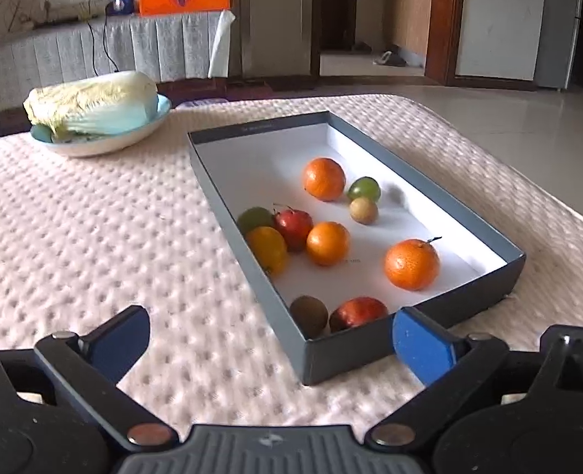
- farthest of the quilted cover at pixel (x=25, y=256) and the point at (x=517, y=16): The point at (x=517, y=16)
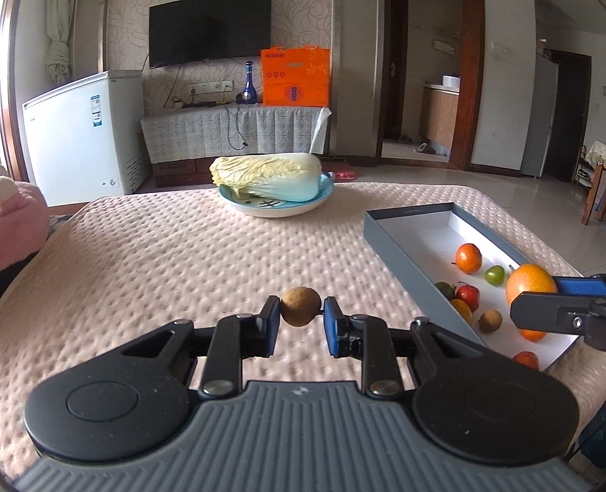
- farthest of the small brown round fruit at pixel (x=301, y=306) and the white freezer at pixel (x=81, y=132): The white freezer
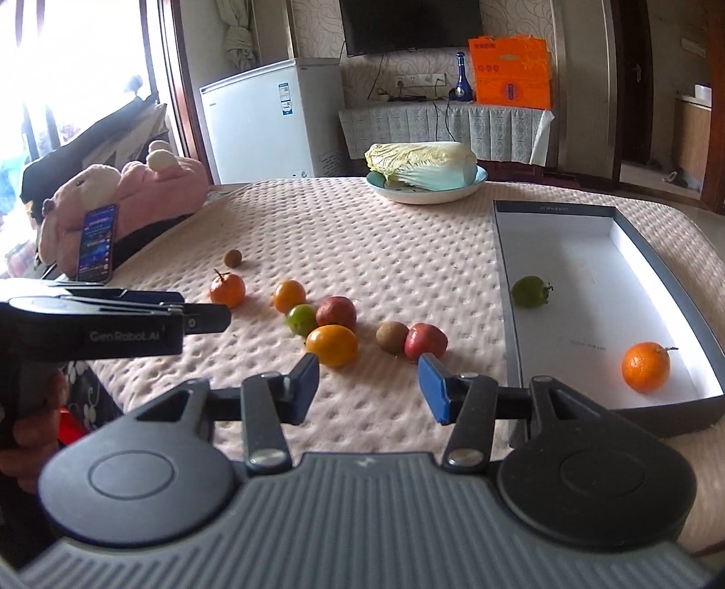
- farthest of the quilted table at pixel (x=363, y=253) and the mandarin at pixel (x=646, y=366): The quilted table
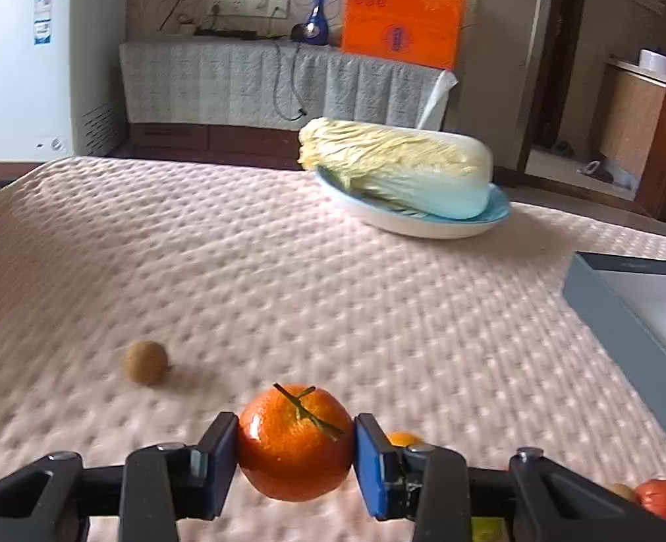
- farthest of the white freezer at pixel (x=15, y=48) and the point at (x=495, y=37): The point at (x=495, y=37)
